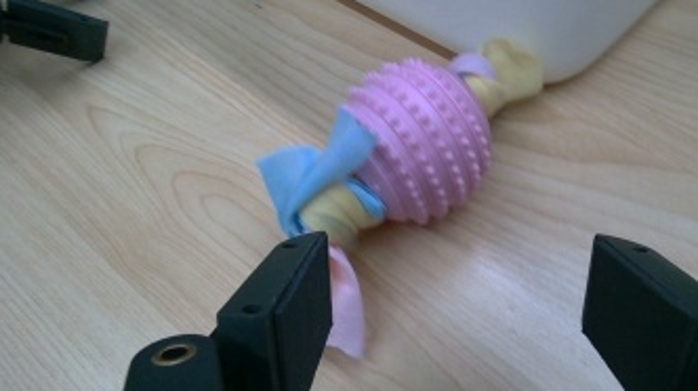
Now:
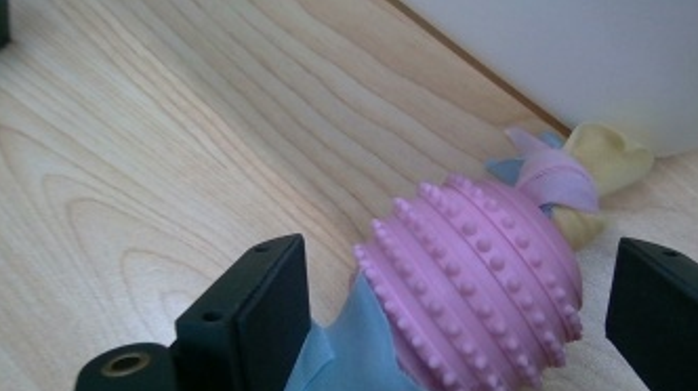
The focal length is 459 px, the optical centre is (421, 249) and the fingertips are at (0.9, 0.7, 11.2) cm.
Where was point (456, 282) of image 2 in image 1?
[414, 111]
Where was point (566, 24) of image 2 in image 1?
out of view
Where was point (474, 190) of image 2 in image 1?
[423, 66]
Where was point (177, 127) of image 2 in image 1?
[217, 98]
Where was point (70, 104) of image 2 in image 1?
[141, 90]
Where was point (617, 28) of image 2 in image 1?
out of view
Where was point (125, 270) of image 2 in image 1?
[175, 185]
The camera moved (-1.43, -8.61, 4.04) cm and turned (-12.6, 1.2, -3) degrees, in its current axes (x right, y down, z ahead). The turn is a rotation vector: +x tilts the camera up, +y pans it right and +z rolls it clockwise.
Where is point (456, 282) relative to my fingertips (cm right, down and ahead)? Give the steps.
Match in image 1: (414, 111)
Lens distortion: small
Corrected for the turn = (414, 111) rotated by (12.6, -1.2, 3) degrees = (414, -9)
Shift in y = -9 − 282 = -291 px
Pixels from centre = -9 − 249 = -258 px
Depth = (focal length × move down − pixels from centre × move ahead) / shift = (459 × (-8.61) − (-258) × 4.04) / (-291) = (-3951.99 − (-1042.32)) / (-291) = -2909.67 / (-291) = 10.0 cm
Right of the camera = (x − centre x) × depth / focal length = (456 − 421) × 10.0 / 459 = 0.8 cm
Down from the camera = (y − centre y) × depth / focal length = (282 − 249) × 10.0 / 459 = 0.7 cm
From the fingertips = (right, down, depth) − fingertips = (0.8, 0.7, 10.0) − (0.9, 0.7, 11.2) = (-0.1, 0.0, -1.2) cm
If I closed now, would that point be between the fingertips? yes
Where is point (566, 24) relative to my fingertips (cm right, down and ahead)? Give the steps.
Match in image 1: out of view, so can't triangulate
Depth ≈ 11.2 cm
Right of the camera = (x − centre x) × depth / focal length = (566 − 421) × 11.2 / 459 = 3.5 cm
Down from the camera = (y − centre y) × depth / focal length = (24 − 249) × 11.2 / 459 = -5.5 cm
From the fingertips = (right, down, depth) − fingertips = (3.5, -5.5, 11.2) − (0.9, 0.7, 11.2) = (2.6, -6.2, 0.0) cm
If I closed now, would that point be between the fingertips? no
